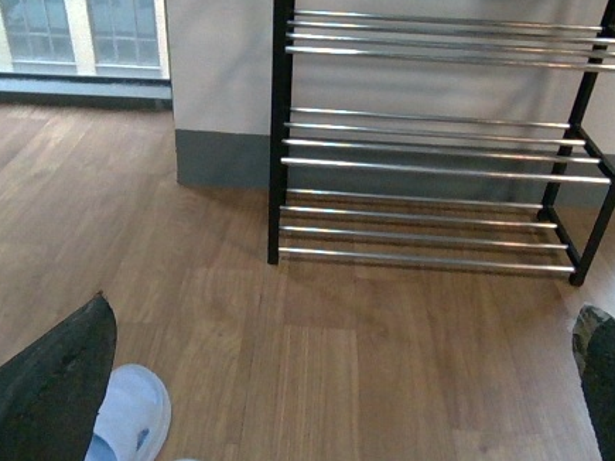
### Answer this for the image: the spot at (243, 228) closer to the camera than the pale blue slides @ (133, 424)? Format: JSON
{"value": false}

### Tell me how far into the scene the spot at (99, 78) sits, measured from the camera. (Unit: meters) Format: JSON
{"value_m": 1.533}

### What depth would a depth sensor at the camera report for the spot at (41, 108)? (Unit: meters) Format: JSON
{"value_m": 1.458}

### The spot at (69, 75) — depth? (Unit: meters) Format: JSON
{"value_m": 1.550}

